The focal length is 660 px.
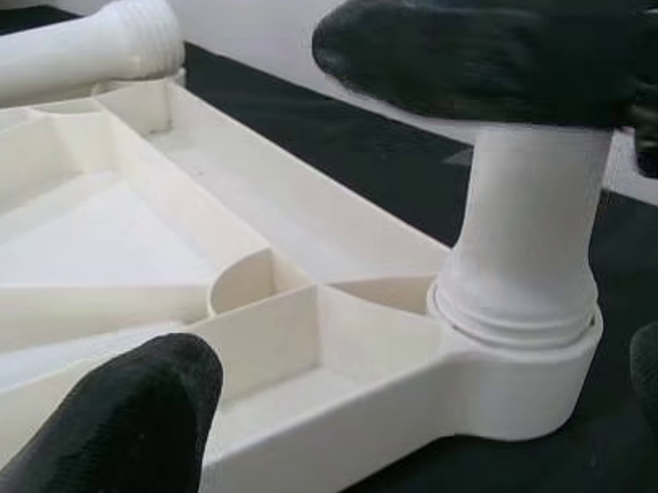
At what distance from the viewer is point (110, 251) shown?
0.324 meters

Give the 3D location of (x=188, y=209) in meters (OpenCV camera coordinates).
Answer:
(-0.064, -0.017, 0.314)

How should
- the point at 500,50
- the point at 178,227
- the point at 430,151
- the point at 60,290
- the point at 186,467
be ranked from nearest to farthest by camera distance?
1. the point at 186,467
2. the point at 500,50
3. the point at 60,290
4. the point at 178,227
5. the point at 430,151

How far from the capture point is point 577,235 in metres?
0.192

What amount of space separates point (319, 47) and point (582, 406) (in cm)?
15.8

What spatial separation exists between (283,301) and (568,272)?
0.093 meters

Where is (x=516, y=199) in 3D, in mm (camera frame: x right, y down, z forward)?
(54, -14, 186)

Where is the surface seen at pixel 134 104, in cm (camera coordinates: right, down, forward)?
(-12.3, -9.1, 43.7)

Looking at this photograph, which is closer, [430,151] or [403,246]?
[403,246]

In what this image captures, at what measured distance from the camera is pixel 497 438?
0.705 feet

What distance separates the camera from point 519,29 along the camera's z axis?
0.130 meters

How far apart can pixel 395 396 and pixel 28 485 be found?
138 mm

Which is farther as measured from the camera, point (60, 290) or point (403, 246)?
point (403, 246)

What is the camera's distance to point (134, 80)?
44.7 centimetres

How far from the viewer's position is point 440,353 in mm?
200

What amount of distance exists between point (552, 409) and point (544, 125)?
0.109m

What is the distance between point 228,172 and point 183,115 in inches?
2.78

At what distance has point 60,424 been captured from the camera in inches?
2.85

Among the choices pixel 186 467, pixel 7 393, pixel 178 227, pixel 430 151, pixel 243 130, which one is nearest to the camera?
pixel 186 467

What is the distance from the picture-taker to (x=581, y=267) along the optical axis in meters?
0.199

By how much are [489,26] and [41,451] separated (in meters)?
0.110

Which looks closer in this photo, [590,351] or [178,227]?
[590,351]

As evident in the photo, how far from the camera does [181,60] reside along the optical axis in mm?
461
